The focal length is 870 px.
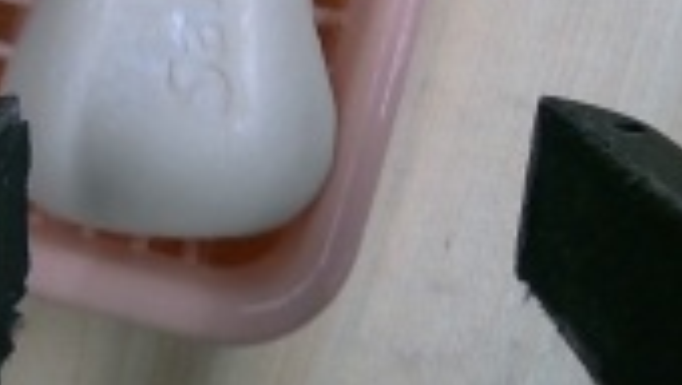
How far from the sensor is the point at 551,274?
0.338 ft

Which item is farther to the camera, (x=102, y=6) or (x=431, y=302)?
(x=431, y=302)

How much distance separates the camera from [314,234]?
0.14m

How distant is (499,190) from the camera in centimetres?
17.6

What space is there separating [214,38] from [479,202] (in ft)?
0.25

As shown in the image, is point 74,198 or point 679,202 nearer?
point 679,202

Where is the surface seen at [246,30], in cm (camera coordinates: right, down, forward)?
(-1.3, -2.3, 11.9)

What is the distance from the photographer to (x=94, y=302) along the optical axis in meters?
0.13

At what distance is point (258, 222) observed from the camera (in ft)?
0.43

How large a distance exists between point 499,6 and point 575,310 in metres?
0.09

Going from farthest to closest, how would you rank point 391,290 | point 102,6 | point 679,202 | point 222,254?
point 391,290, point 222,254, point 102,6, point 679,202

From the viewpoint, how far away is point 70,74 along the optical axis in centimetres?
11.6

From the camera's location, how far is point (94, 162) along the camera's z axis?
12.0cm

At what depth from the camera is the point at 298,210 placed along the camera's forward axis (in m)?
0.14

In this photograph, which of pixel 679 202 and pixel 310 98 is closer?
pixel 679 202

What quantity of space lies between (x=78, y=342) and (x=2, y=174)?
8.6cm

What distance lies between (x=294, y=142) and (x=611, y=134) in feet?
0.15

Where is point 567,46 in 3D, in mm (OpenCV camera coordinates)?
(43, -29, 176)

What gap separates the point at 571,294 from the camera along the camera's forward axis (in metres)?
0.10

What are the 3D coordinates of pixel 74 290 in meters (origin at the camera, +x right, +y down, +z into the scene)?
(-0.041, 0.015, 0.132)

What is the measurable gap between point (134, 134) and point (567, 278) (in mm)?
58

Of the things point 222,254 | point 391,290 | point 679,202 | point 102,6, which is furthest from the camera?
point 391,290

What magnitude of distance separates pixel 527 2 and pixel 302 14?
65mm
